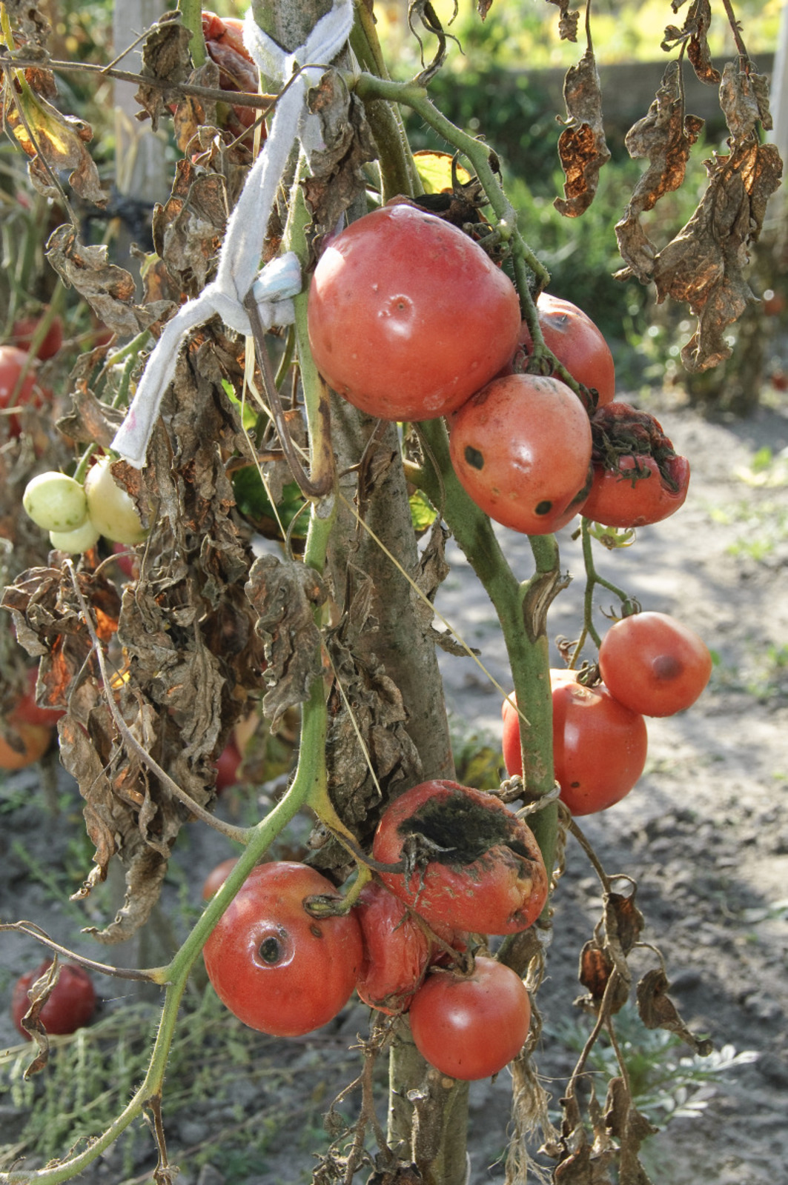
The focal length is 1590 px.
Tell me how far it is between the withered leaf @ [661, 169] and the tomato cluster @ [472, 376]. In millimetres, please. No need to be exact.
158 mm
Depth reading at the red tomato @ [408, 314] in millimetres? No need to be exact.
502 mm
Is the withered leaf @ [661, 169] at less than 1000 mm from the camera? Return a boolean.
True
what depth is pixel [16, 468] at
In millimetres, please. No need to be exact.
957 mm
How far does the tomato cluster @ [472, 376] lie from the point of view of this shot in millimetres? No need to be exact.
517 mm
What distance is there between pixel [291, 932] and the pale green unripe tomato @ [112, 506] in millimetres? No need to be exact.
240 mm
Between the pale green unripe tomato @ [112, 506] and pixel [291, 932], which is at greater depth?
The pale green unripe tomato @ [112, 506]
Say the depth of pixel [348, 311]. In millimetres, please. No need to be exact.
506 mm
